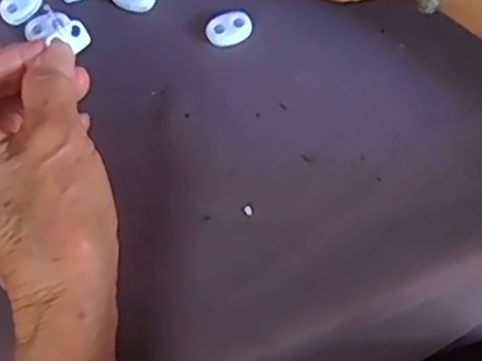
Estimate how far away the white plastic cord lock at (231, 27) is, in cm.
32.9
